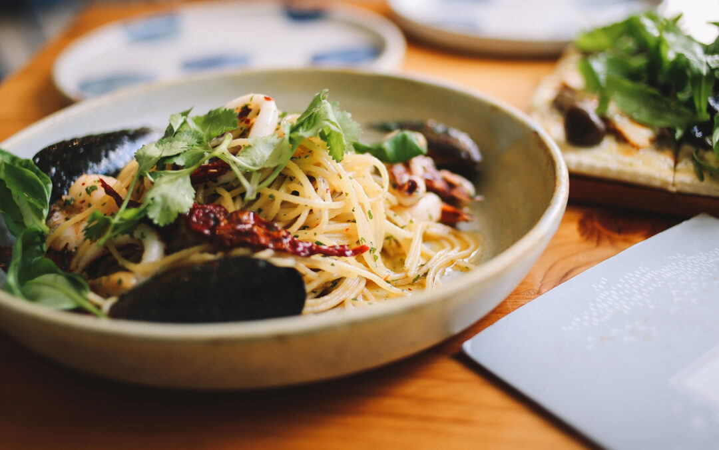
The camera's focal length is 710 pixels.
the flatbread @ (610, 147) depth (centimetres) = 40.2
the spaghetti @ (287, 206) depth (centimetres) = 33.0
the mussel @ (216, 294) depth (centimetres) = 26.0
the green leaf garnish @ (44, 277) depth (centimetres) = 27.9
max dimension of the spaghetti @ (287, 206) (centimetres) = 19.5
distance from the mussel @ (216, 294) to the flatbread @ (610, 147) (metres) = 0.249
